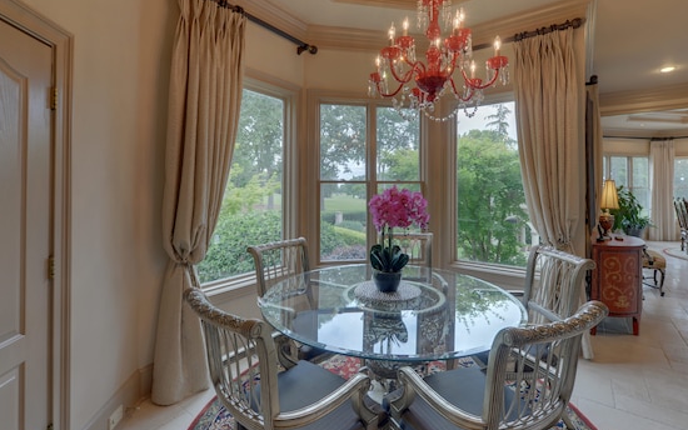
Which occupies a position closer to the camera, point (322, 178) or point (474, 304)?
point (474, 304)

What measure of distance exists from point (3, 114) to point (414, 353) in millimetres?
1813

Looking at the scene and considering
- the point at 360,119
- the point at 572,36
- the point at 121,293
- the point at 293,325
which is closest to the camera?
the point at 293,325

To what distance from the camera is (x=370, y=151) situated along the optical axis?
3.38 metres

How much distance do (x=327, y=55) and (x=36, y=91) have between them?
94.3 inches

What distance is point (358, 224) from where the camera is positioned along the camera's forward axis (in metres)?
3.41

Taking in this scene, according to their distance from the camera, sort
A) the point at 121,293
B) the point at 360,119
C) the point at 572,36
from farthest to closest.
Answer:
the point at 360,119 → the point at 572,36 → the point at 121,293

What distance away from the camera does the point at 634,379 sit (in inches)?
91.8

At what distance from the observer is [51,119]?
4.96ft

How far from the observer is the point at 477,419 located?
1.05 m

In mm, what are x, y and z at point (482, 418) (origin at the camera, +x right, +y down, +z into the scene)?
(442, 646, 1043)

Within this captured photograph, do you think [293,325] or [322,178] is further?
[322,178]

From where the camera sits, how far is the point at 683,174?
7.86m

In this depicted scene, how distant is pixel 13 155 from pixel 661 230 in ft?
38.6

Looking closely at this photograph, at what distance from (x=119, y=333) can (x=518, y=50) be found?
3.62m

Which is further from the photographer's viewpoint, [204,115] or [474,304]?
[204,115]

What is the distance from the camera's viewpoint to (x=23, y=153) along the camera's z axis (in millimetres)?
1376

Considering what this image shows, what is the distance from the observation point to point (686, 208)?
241 inches

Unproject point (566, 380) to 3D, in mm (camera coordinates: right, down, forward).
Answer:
(799, 594, 1158)

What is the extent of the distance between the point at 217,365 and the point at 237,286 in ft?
5.17

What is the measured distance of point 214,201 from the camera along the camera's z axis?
237 cm

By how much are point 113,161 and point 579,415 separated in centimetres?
315

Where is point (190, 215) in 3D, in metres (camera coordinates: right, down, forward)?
(-0.99, 0.00, 2.20)
